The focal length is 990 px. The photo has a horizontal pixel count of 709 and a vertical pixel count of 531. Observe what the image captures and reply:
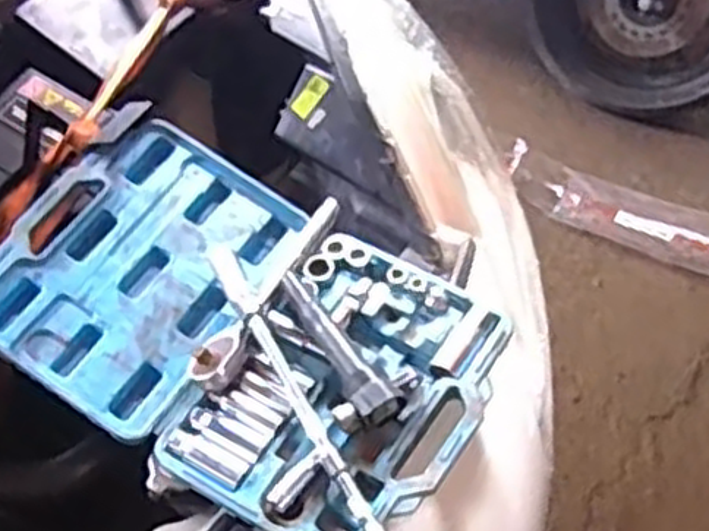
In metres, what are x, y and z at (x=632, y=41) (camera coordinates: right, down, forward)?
(0.539, -0.426, 2.050)

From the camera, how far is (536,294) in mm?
989

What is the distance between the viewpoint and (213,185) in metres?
0.841

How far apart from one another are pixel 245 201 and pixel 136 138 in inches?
4.20

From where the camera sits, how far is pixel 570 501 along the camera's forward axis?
1583 millimetres

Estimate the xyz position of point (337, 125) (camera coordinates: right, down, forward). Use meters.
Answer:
(-0.017, -0.124, 0.930)

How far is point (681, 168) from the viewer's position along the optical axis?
6.851 ft

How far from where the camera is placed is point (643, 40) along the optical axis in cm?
204.8

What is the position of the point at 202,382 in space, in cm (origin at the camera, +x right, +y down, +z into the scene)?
(-11.3, 8.9, 72.4)

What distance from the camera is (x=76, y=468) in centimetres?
80.2

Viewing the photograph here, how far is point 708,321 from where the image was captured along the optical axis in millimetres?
1823

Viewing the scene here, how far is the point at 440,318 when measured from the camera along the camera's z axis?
772mm

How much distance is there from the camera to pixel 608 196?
1.939m

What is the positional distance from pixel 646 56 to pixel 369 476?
1592 mm
